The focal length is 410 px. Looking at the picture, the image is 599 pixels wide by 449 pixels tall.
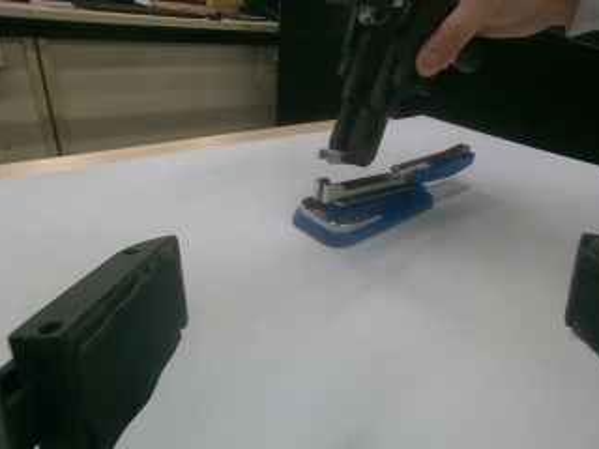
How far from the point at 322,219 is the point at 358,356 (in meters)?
0.12

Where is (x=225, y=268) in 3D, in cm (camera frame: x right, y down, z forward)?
(-4.5, 2.8, 25.8)

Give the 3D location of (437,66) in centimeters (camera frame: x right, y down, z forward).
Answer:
(8.6, -9.9, 24.7)

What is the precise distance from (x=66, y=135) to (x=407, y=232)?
4.583ft

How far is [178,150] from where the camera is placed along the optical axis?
452 millimetres

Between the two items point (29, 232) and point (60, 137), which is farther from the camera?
point (60, 137)

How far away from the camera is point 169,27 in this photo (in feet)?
4.58

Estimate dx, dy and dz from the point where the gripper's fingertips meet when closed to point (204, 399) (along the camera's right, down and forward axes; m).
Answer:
(-0.059, 0.067, 0.062)

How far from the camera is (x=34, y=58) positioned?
1249 millimetres

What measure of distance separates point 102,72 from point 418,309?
1442mm

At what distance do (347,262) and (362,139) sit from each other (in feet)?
0.28

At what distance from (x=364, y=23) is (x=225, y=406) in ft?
0.83

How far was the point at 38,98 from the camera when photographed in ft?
4.26

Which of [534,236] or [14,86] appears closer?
[534,236]

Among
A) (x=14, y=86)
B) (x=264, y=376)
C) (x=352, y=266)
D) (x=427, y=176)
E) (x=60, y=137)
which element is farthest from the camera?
(x=60, y=137)

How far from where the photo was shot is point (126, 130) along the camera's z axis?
1.49 metres

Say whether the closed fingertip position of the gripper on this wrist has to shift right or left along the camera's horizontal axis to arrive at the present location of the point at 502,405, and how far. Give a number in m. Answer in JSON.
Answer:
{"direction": "right", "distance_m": 0.073}

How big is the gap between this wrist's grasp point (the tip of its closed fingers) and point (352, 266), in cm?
16.1

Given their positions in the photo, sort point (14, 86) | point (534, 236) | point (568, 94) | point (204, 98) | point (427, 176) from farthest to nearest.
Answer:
point (204, 98), point (14, 86), point (568, 94), point (427, 176), point (534, 236)

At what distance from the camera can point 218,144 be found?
0.48 meters

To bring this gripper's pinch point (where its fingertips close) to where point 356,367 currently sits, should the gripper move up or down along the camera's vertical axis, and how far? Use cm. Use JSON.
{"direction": "down", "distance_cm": 6.2}

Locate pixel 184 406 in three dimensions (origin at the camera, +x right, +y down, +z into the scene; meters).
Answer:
(-0.047, 0.075, 0.170)

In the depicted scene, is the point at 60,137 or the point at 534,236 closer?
the point at 534,236

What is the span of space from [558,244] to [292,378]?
10.35 inches

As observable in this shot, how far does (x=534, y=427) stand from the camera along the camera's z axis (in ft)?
0.55

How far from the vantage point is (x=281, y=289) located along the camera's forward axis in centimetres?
24.3

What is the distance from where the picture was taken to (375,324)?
8.67 inches
